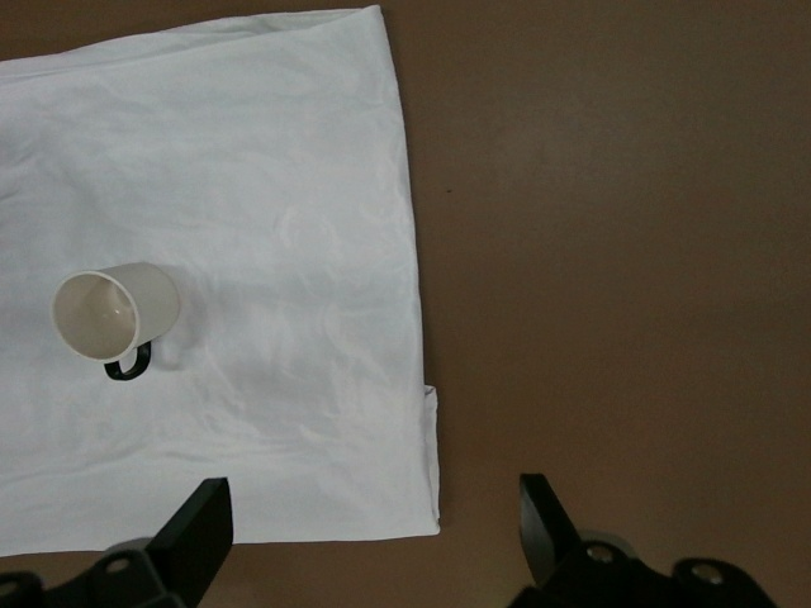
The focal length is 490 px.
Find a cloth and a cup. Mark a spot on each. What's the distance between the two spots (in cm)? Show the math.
Cloth: at (226, 152), depth ≈ 53.8 cm
Cup: at (110, 310), depth ≈ 54.7 cm
Difference in the image plane ≈ 22.0 cm
Depth difference = 54.7 - 53.8 = 0.9 cm
Total distance = sqrt(difference in the image plane^2 + depth difference^2) = sqrt(22.0^2 + 0.9^2) = 22.0 cm
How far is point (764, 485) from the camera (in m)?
0.59
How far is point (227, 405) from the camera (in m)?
0.58
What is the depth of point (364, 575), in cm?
64.4
